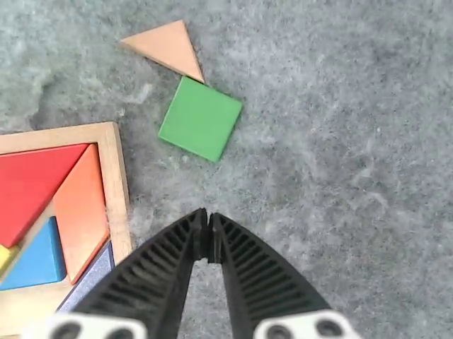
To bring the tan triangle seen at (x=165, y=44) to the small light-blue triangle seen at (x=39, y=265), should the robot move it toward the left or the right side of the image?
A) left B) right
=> A
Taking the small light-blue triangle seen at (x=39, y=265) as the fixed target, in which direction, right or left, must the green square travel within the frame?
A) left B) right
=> A
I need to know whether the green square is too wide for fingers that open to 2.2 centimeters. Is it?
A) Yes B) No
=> A
